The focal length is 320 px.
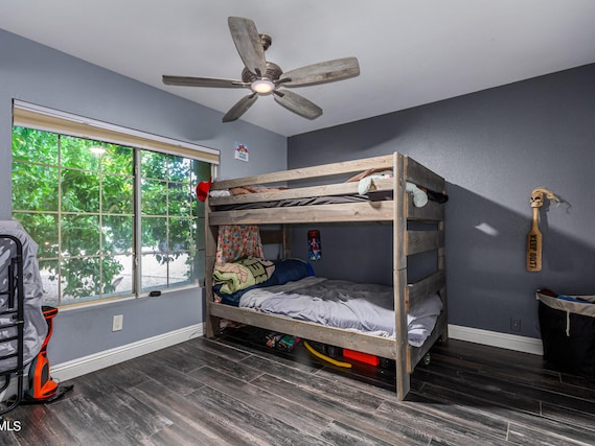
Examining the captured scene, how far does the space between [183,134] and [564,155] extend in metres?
3.34

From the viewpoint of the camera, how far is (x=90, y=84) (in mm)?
2369

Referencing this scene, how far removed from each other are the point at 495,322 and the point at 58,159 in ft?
12.8

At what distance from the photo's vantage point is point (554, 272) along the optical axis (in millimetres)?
2732

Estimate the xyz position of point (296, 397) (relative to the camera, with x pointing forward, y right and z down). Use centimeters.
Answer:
(205, -1, 113)

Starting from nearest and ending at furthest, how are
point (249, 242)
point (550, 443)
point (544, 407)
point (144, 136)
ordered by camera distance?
1. point (550, 443)
2. point (544, 407)
3. point (144, 136)
4. point (249, 242)

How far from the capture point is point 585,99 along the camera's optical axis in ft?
8.67

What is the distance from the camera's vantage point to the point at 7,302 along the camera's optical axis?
1829 millimetres

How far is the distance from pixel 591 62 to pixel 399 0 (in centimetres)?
189

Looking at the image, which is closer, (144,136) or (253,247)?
(144,136)

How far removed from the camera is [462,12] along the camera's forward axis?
1.93 m

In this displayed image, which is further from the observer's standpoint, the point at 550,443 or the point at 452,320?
the point at 452,320

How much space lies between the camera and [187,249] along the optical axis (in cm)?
320

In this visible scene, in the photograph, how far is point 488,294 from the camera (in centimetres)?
299

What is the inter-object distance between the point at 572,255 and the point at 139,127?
375cm

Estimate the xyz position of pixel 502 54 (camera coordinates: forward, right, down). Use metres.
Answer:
(2.44, 1.52, -1.25)

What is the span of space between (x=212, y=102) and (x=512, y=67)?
265 centimetres

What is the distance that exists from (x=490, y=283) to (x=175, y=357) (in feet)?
9.49

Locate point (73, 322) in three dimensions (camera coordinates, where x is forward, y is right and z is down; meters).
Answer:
(2.26, -1.66, 0.73)

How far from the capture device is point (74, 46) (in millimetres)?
2159

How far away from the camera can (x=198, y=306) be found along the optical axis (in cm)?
318

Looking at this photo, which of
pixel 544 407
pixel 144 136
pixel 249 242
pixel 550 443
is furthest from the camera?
pixel 249 242

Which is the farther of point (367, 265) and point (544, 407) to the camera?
point (367, 265)
